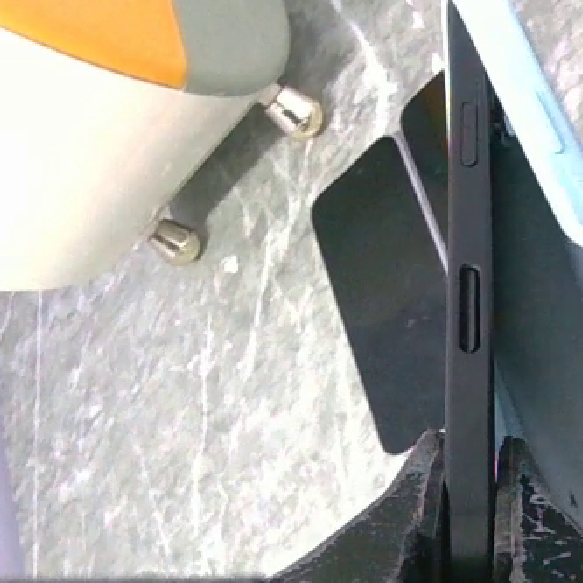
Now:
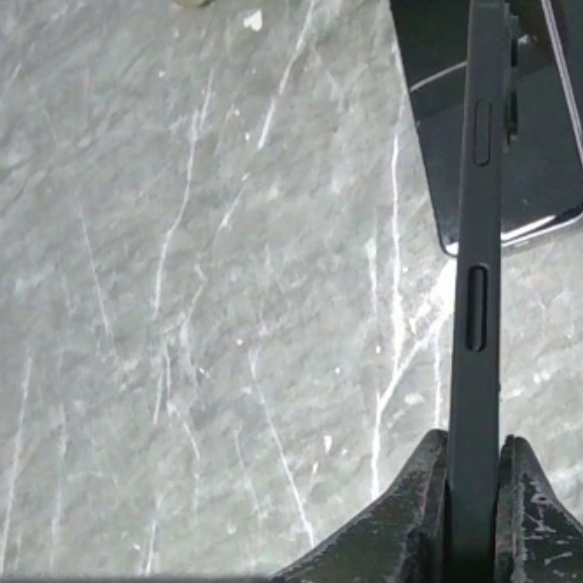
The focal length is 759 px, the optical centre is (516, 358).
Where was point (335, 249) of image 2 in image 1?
[311, 457]
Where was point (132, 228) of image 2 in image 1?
[172, 458]
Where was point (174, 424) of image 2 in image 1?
out of view
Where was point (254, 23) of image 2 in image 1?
[232, 267]
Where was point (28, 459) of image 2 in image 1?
out of view
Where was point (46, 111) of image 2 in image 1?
[109, 367]
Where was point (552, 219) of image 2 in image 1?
hidden
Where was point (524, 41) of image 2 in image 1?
[416, 247]
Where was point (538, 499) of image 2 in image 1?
on the gripper
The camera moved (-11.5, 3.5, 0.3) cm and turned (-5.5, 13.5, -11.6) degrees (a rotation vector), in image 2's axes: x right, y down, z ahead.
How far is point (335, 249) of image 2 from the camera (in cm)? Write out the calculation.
Same point in image 1: (311, 457)
Lens distortion: small
With the camera's turn undone = (311, 457) rotated by (5.5, -13.5, 11.6) degrees = (95, 323)
Parallax in x = 95 - 335 = -240 px
Pixels from centre = 95 - 516 = -421 px
Depth = (focal length * move right - pixels from centre * move ahead) / parallax = (759 * (-11.5) - (-421) * 0.3) / (-240) = (-8728.5 - (-126.3)) / (-240) = -8602.2 / (-240) = 35.8 cm
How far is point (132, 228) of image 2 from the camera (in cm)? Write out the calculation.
Same point in image 1: (172, 458)
Lens distortion: small
With the camera's turn undone = (172, 458) rotated by (5.5, -13.5, 11.6) degrees = (-80, 293)
Parallax in x = -80 - 132 = -212 px
Pixels from centre = -80 - 516 = -596 px
Depth = (focal length * move right - pixels from centre * move ahead) / parallax = (759 * (-11.5) - (-596) * 0.3) / (-212) = (-8728.5 - (-178.8)) / (-212) = -8549.7 / (-212) = 40.3 cm
